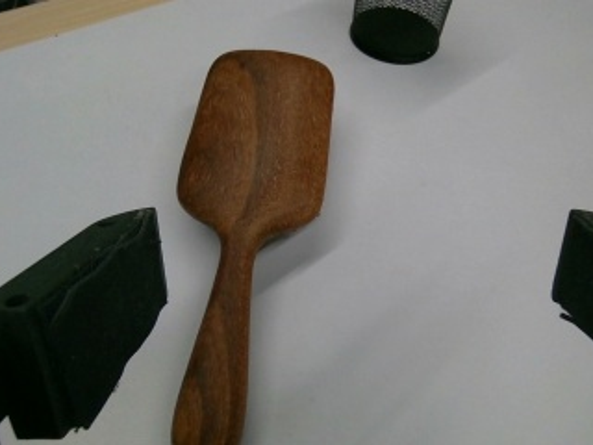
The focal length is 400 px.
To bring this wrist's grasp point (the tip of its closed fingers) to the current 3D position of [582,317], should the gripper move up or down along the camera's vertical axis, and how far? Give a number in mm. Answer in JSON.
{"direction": "down", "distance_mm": 18}

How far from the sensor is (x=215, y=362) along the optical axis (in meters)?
0.182

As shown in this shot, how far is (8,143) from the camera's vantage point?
0.285 m

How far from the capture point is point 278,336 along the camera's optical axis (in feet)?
0.697

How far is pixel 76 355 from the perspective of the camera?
0.220ft

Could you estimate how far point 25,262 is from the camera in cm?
23.5

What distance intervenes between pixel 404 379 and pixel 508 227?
12.5 centimetres

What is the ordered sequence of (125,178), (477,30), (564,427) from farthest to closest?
1. (477,30)
2. (125,178)
3. (564,427)

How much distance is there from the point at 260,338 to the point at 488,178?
190 millimetres

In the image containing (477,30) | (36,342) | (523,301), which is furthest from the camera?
(477,30)

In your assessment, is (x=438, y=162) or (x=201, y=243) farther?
(x=438, y=162)

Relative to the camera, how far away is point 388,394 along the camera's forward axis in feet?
0.642

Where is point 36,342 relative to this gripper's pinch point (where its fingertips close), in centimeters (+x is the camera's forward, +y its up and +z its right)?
(-5.0, -1.5, -5.7)

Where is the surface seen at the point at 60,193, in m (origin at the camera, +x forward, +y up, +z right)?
(0.262, 0.018, -0.145)

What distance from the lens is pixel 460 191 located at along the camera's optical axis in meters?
0.267

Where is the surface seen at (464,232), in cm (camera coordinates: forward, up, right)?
(24.8, -0.7, 10.7)

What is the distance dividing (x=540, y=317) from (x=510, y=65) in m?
0.243

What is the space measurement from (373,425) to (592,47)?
1.353ft

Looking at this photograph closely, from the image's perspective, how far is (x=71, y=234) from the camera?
0.246m

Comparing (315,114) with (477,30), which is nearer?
(315,114)

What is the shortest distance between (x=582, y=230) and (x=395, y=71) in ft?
0.969

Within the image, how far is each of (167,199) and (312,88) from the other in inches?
4.50

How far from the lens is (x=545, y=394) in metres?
0.195

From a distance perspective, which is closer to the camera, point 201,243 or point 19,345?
point 19,345

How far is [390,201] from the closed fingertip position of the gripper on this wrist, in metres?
0.159

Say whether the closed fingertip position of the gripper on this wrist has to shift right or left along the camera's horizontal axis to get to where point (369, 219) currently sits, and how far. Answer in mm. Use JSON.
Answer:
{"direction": "right", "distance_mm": 27}

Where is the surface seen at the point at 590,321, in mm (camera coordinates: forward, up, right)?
(76, -20, 60)
